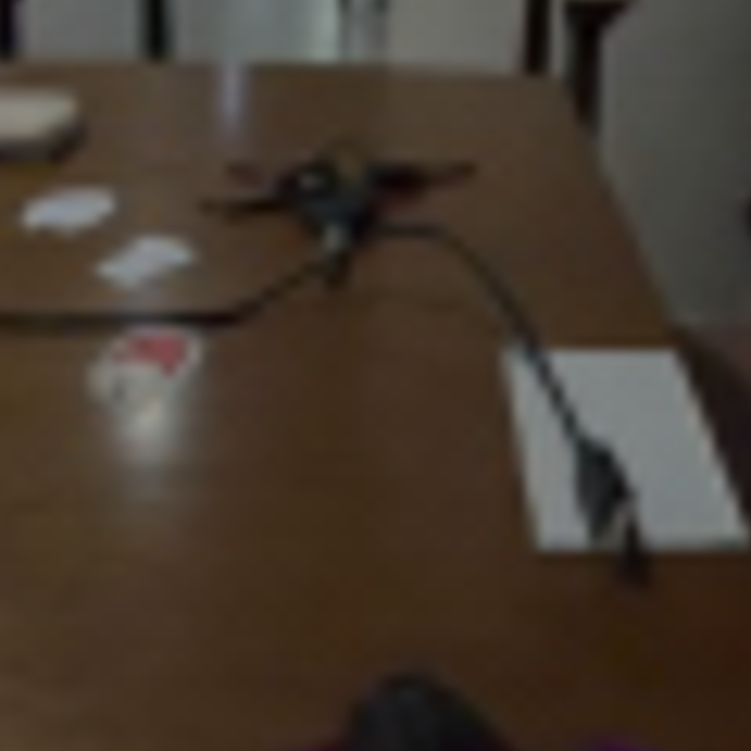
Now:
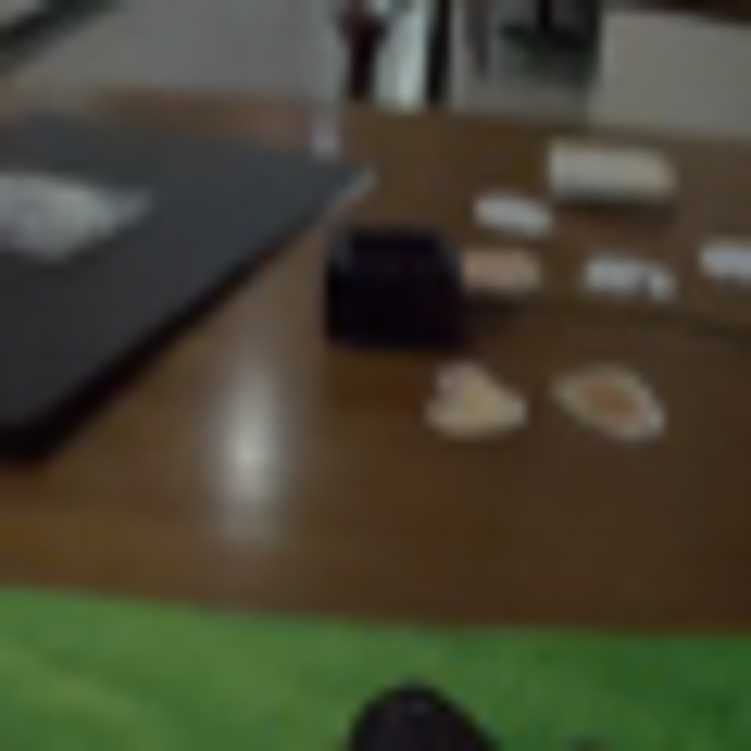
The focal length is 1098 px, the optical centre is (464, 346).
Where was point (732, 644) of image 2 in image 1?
out of view
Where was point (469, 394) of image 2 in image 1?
out of view
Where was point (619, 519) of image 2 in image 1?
out of view
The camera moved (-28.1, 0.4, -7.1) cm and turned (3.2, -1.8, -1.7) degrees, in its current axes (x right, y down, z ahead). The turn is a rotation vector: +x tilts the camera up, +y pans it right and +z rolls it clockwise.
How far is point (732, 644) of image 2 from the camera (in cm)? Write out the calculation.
Same point in image 1: out of view, so can't triangulate
Estimated depth ≈ 27.6 cm
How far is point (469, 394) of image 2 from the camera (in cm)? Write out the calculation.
Same point in image 1: out of view, so can't triangulate
Estimated depth ≈ 38.2 cm
